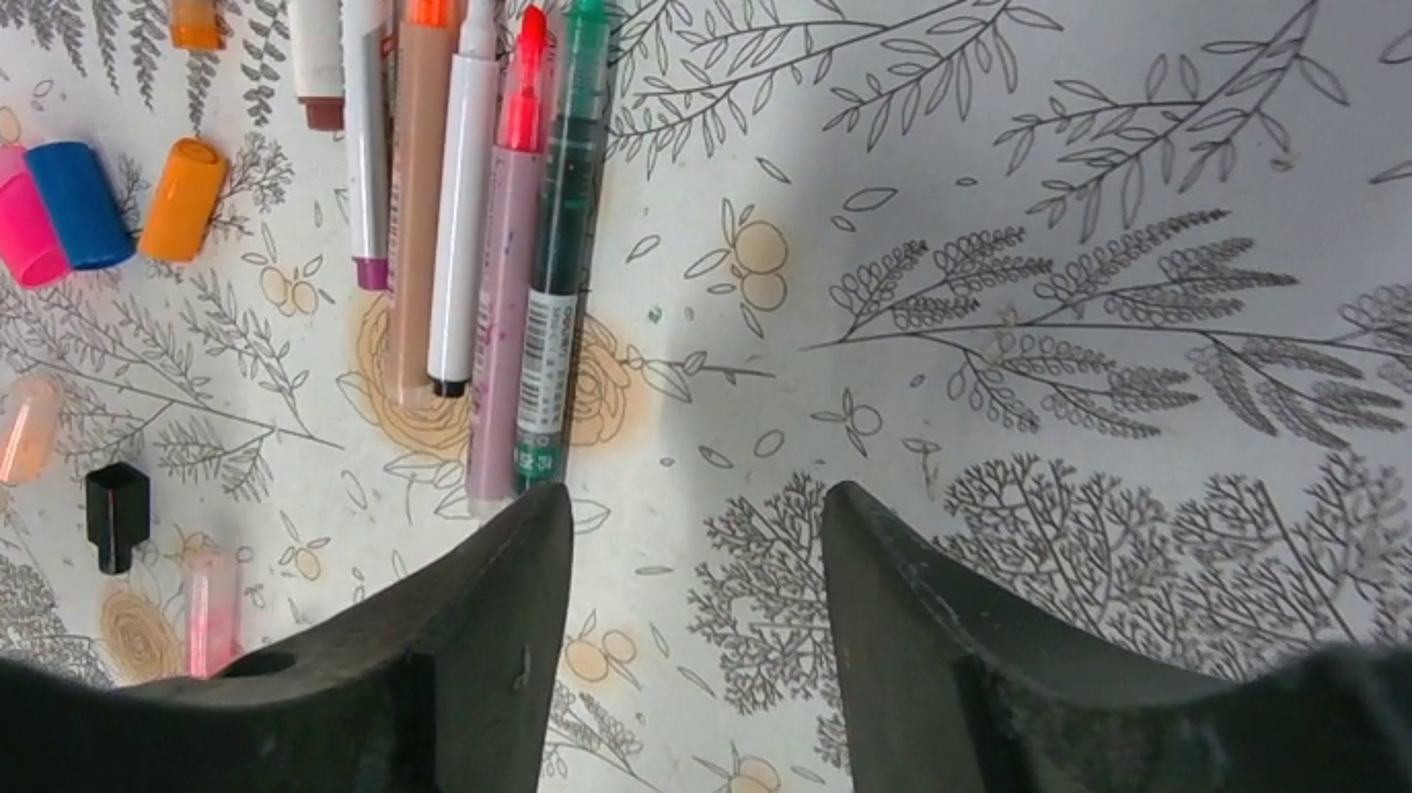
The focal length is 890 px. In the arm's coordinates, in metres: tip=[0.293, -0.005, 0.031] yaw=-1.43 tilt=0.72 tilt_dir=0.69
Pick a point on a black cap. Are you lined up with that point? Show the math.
Black cap: at (118, 489)
Spot straight below the gripper: (756, 449)
Gap right in the picture ≈ -0.195 m
Gap up in the picture ≈ -0.038 m
Picture right, in the arm's axes = (cos(yaw), sin(yaw)) = (cos(-1.43), sin(-1.43)) = (0.140, -0.990)
Picture up, in the arm's axes = (-sin(yaw), cos(yaw)) = (0.990, 0.140)
Move = gap right · picture right + gap up · picture up = -0.195 · (0.140, -0.990) + (-0.038) · (0.990, 0.140) = (-0.065, 0.188) m
New position = tip + move = (0.293, -0.005) + (-0.065, 0.188) = (0.228, 0.183) m
Distance to move = √((-0.065)² + 0.188²) = 0.199 m
Lined up (within 0.02 m)? 0.199 ≥ 0.02, so no
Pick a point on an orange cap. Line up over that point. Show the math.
Orange cap: at (192, 181)
Spot straight below the gripper: (756, 449)
Gap right in the picture ≈ -0.142 m
Gap up in the picture ≈ 0.050 m
Picture right, in the arm's axes = (cos(yaw), sin(yaw)) = (cos(-1.43), sin(-1.43)) = (0.140, -0.990)
Picture up, in the arm's axes = (-sin(yaw), cos(yaw)) = (0.990, 0.140)
Move = gap right · picture right + gap up · picture up = -0.142 · (0.140, -0.990) + 0.050 · (0.990, 0.140) = (0.030, 0.148) m
New position = tip + move = (0.293, -0.005) + (0.030, 0.148) = (0.323, 0.143) m
Distance to move = √(0.030² + 0.148²) = 0.151 m
Lined up to begin with (within 0.02 m)? 0.151 ≥ 0.02, so no
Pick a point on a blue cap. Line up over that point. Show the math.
Blue cap: at (64, 167)
Spot straight below the gripper: (756, 449)
Gap right in the picture ≈ -0.186 m
Gap up in the picture ≈ 0.054 m
Picture right, in the arm's axes = (cos(yaw), sin(yaw)) = (cos(-1.43), sin(-1.43)) = (0.140, -0.990)
Picture up, in the arm's axes = (-sin(yaw), cos(yaw)) = (0.990, 0.140)
Move = gap right · picture right + gap up · picture up = -0.186 · (0.140, -0.990) + 0.054 · (0.990, 0.140) = (0.027, 0.192) m
New position = tip + move = (0.293, -0.005) + (0.027, 0.192) = (0.320, 0.187) m
Distance to move = √(0.027² + 0.192²) = 0.194 m
Lined up to begin with (within 0.02 m)? 0.194 ≥ 0.02, so no
